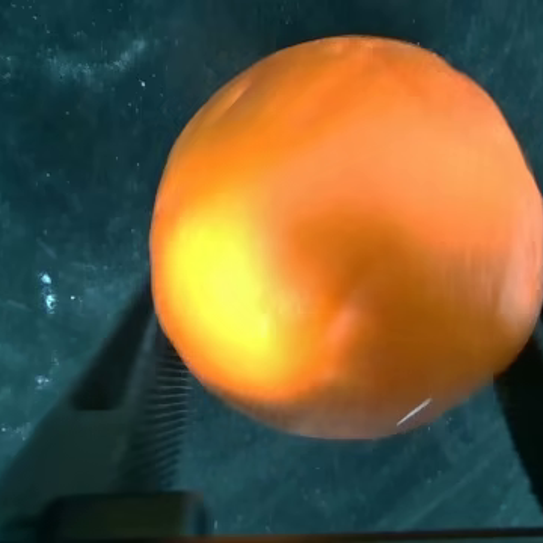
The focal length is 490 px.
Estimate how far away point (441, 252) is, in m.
0.060
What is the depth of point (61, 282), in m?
0.116
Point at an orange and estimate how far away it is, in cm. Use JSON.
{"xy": [349, 234], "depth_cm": 5.7}
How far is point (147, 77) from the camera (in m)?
0.108
